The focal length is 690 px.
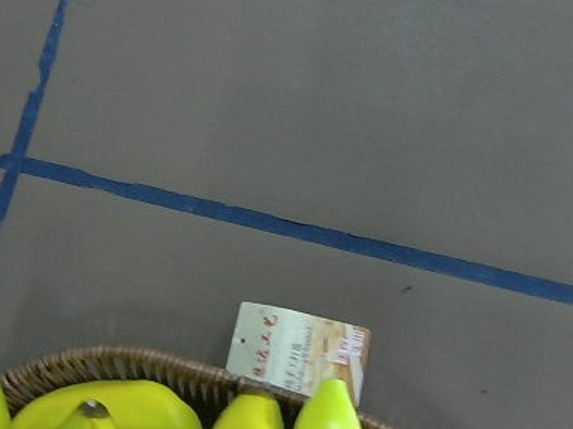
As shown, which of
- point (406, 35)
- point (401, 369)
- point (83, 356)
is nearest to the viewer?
point (83, 356)

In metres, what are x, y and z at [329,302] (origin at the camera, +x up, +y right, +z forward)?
(-0.049, 0.024, 0.388)

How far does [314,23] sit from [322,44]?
0.56 inches

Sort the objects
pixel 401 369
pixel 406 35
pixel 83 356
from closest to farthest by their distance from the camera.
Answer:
1. pixel 83 356
2. pixel 401 369
3. pixel 406 35

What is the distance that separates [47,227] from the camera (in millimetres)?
408

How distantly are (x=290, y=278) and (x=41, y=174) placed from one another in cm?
16.4

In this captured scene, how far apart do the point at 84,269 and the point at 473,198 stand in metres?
0.226

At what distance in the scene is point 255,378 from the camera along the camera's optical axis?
1.231 ft

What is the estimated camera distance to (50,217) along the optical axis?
409 mm

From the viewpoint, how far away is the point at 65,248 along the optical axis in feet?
1.331

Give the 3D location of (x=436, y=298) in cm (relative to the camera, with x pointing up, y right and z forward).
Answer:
(-4.5, 8.1, 38.4)

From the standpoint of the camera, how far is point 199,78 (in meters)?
0.413

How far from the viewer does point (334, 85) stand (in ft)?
1.330

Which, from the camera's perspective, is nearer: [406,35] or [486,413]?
[486,413]

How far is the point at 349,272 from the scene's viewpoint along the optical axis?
39.0 centimetres

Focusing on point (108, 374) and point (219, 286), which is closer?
point (108, 374)

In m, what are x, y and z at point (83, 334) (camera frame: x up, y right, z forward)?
(-0.068, -0.116, 0.398)

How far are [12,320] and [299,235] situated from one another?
0.570 ft

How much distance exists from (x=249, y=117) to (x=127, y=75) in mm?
81

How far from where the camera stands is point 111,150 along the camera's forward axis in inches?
16.20

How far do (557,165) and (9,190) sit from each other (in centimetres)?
31.9

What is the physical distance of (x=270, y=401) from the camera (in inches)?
12.75

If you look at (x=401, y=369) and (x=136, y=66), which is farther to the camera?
(x=136, y=66)
